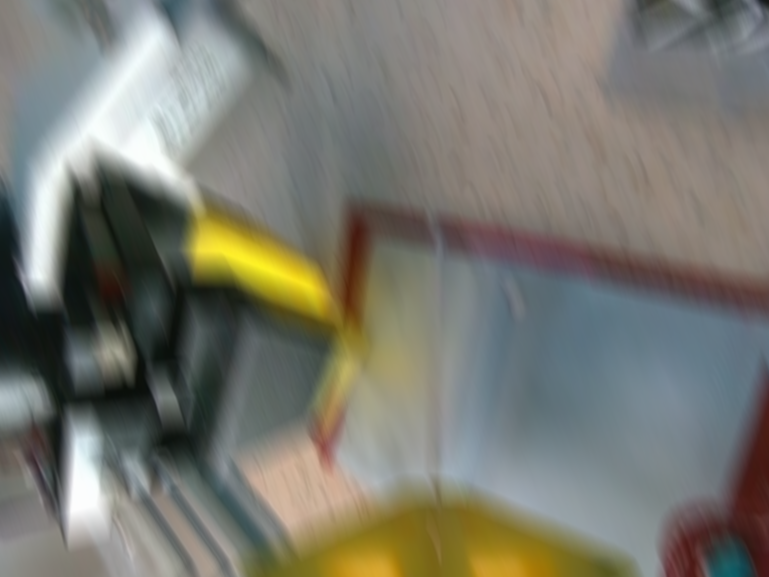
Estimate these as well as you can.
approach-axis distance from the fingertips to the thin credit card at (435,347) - 3.6 inches.
